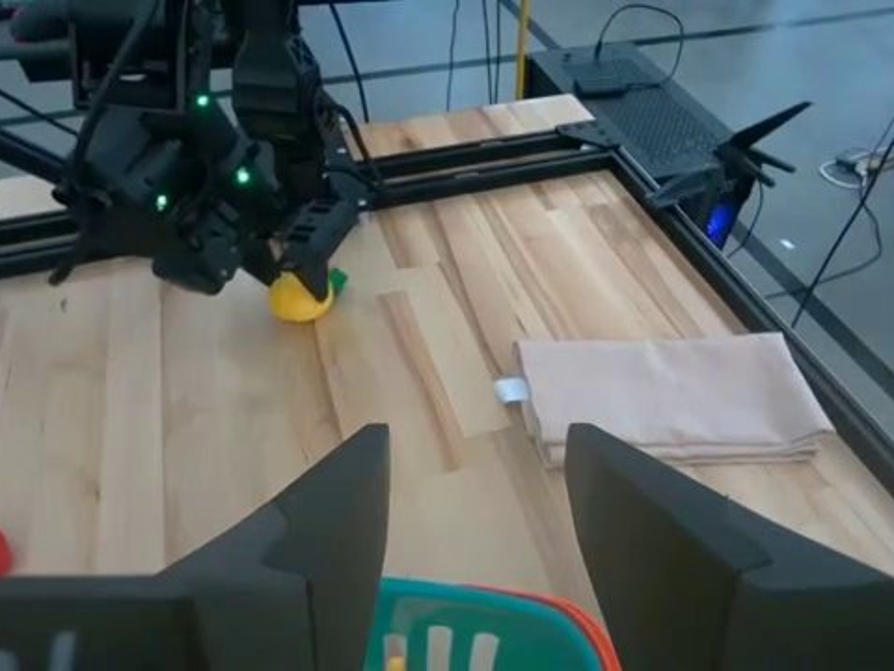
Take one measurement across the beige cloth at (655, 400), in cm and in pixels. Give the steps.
Actual size ≈ 23.1 cm
Endpoints: (523, 405), (812, 396)
Size in pixels = √((812 - 523)² + (405 - 396)²) = 289 px
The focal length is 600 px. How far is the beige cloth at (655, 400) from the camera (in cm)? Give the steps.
Distance from the camera = focal length × actual size / size in pixels = 600 × 23.1 / 289 = 48.0 cm
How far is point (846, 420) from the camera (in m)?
0.478
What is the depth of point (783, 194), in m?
2.142
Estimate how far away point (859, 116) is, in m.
2.499
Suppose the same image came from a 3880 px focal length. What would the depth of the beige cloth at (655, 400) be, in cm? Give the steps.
Distance from the camera = focal length × actual size / size in pixels = 3880 × 23.1 / 289 = 310.1 cm
